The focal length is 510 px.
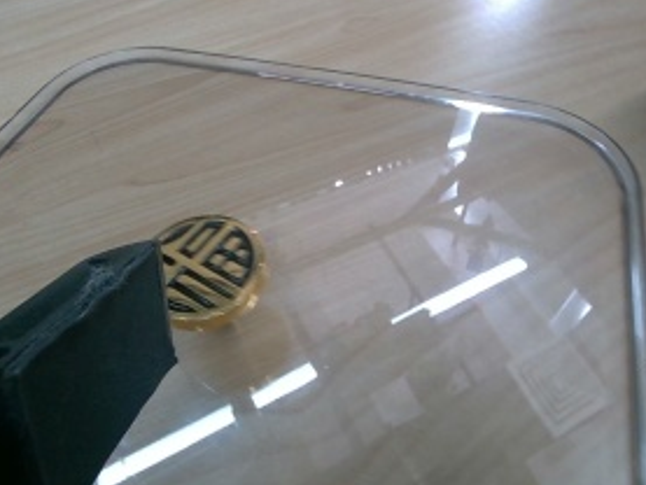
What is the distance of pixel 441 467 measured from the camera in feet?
0.425

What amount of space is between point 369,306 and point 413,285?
0.054 feet

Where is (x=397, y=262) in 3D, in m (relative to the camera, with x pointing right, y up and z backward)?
(0.025, -0.007, -0.168)

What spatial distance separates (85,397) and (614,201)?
0.589 feet

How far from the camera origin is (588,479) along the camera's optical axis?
125mm

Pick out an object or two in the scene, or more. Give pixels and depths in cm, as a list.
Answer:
- shiny gold-and-black round knob (208, 271): 13.1 cm

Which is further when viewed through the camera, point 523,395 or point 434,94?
point 434,94

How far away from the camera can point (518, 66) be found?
227 millimetres

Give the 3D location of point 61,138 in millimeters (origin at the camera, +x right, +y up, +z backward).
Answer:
(-107, 43, -216)

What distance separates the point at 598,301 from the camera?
15.4 cm

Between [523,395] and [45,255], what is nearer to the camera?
[523,395]

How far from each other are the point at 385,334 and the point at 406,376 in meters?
0.015

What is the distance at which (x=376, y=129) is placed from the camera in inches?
8.15

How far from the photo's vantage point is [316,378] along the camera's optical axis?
5.77 inches

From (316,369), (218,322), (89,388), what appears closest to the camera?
(89,388)

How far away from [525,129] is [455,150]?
3.3 cm

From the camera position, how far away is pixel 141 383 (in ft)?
0.256

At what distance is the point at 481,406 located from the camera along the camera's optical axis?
13.8cm
